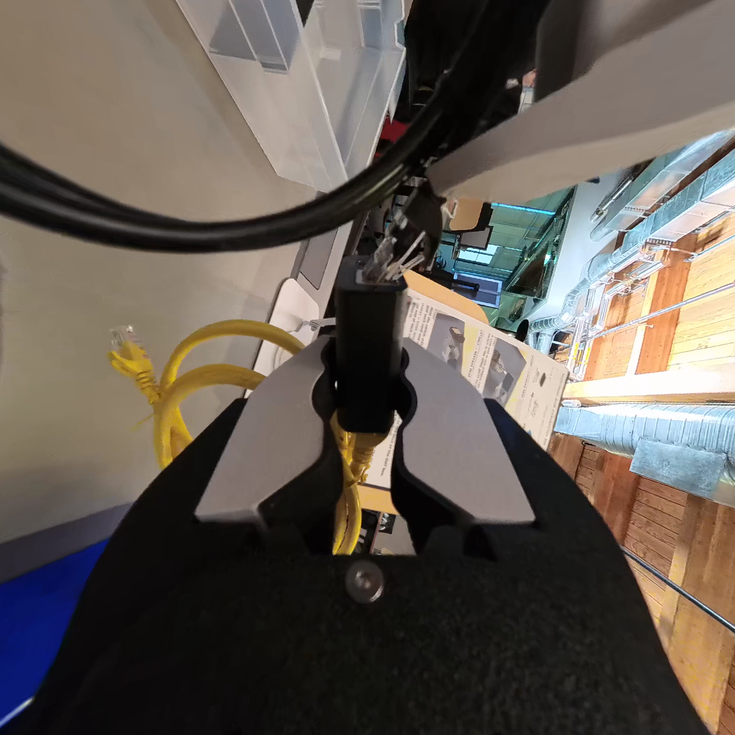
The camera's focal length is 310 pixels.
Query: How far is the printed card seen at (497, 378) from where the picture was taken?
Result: 50.8 centimeters.
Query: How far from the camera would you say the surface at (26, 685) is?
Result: 15.1 centimeters.
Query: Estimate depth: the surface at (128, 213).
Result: 6.0 centimeters.
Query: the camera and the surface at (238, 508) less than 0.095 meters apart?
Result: Yes.
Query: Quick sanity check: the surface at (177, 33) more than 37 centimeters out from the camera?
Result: No.
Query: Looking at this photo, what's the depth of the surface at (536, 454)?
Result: 7.6 centimeters.
